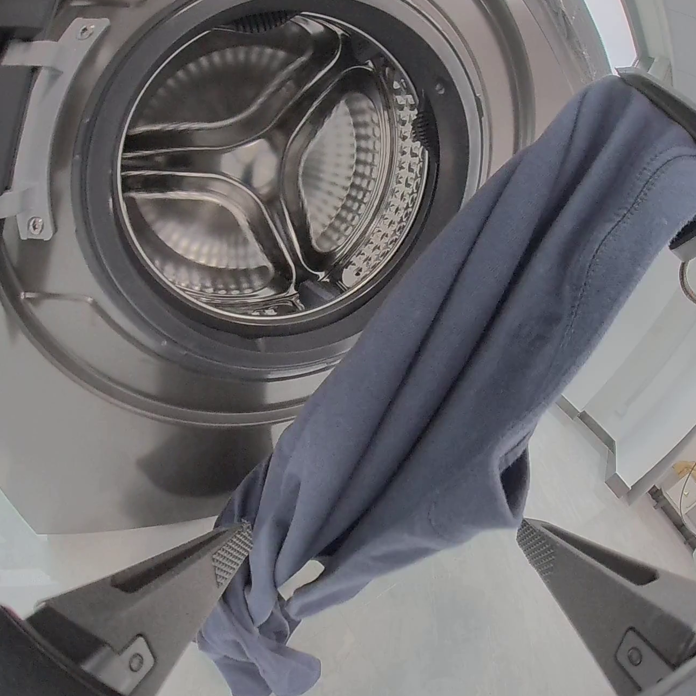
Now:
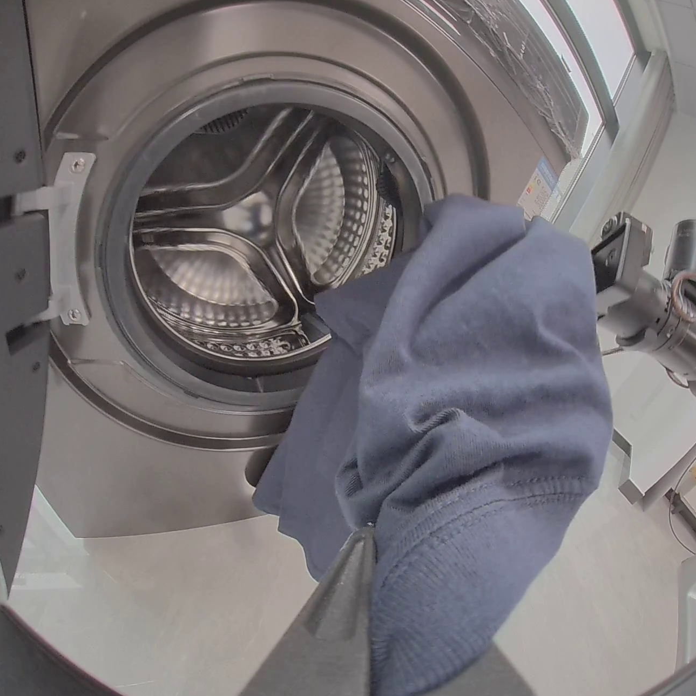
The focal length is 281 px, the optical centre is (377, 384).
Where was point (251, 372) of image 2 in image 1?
[250, 331]
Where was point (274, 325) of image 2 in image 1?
[268, 294]
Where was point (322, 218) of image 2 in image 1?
[324, 182]
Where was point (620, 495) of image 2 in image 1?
[606, 489]
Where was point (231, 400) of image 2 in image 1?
[228, 359]
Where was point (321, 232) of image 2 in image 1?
[323, 198]
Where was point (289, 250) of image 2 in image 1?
[291, 210]
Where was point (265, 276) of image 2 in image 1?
[263, 235]
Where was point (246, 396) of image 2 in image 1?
[246, 355]
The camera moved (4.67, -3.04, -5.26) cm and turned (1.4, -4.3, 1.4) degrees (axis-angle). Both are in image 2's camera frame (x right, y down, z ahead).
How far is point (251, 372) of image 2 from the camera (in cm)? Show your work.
Same point in image 1: (250, 331)
Lens distortion: too large to triangulate
Depth by eye ~ 34.5 cm
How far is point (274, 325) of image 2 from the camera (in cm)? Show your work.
Same point in image 1: (268, 294)
Lens distortion: too large to triangulate
Depth by eye ~ 56.7 cm
